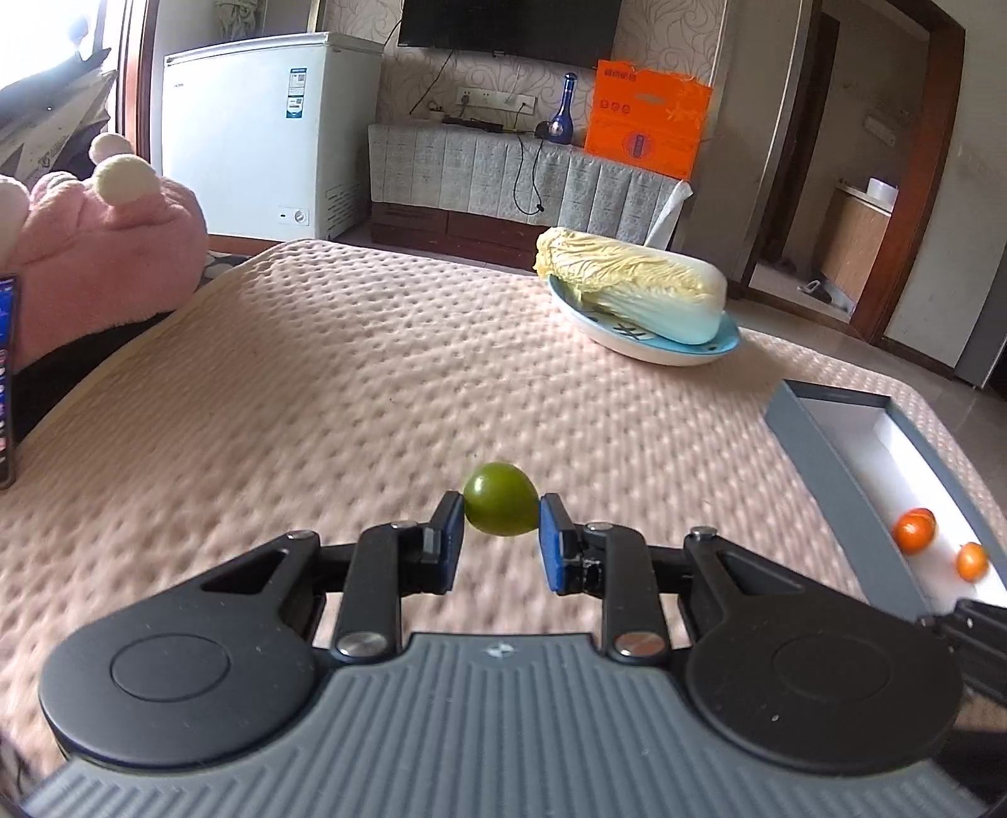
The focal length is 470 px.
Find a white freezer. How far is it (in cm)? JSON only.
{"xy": [251, 131], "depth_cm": 136.9}
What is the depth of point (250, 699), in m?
0.04
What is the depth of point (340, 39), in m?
1.25
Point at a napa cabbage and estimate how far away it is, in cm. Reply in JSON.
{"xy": [629, 283], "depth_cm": 42.1}
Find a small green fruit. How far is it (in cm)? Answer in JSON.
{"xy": [500, 506], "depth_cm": 15.3}
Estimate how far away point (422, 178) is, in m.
1.65
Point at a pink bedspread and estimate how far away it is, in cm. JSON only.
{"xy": [353, 377], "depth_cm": 32.8}
